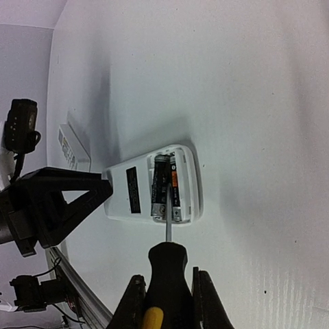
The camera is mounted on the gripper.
### Say the depth of the black-and-yellow screwdriver handle at (165, 270). Measure in cm. Answer in a sentence.
In camera coordinates, the black-and-yellow screwdriver handle at (165, 270) has a depth of 8.7 cm.

### Quick check: how far is the black-and-yellow screwdriver handle at (165, 270) from the thin shaft at (168, 213)? Measure in cm. Answer in a sentence.
Measured point to point, the black-and-yellow screwdriver handle at (165, 270) and the thin shaft at (168, 213) are 6.5 cm apart.

### Estimate how far from the lens the thin shaft at (168, 213) is. Measure in cm. Answer in a sentence.
From the lens, the thin shaft at (168, 213) is about 15.1 cm away.

